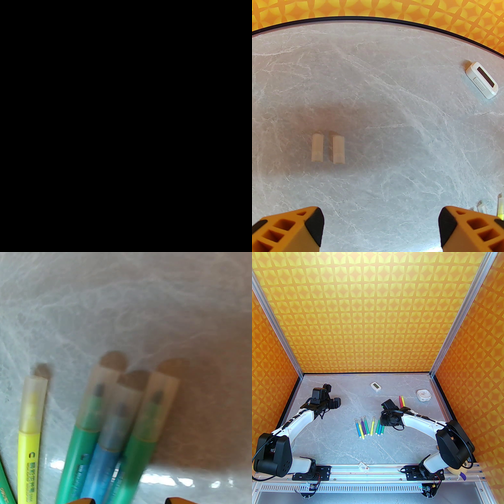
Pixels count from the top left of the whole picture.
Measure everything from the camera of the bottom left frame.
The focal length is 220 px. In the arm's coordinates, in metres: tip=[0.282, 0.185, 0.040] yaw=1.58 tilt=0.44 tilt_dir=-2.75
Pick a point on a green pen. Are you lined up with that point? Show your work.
Green pen: pixel (133, 474)
Where the gripper would land: (136, 477)
Offset right in the image ≈ -0.002 m
Offset up in the image ≈ 0.002 m
Image right, in the arm's axes = (cos(yaw), sin(yaw)) = (cos(1.58), sin(1.58)) = (-0.009, 1.000)
Image up, in the arm's axes = (-sin(yaw), cos(yaw)) = (-1.000, -0.009)
Move = offset right × image right + offset up × image up = -0.002 × (-0.009, 1.000) + 0.002 × (-1.000, -0.009) = (-0.002, -0.002) m
Goal = tip + move = (0.282, 0.185) + (-0.002, -0.002) = (0.280, 0.183) m
Length of the move = √((-0.002)² + (-0.002)²) = 0.003 m
Lined up (within 0.02 m)? 0.003 < 0.02, so yes
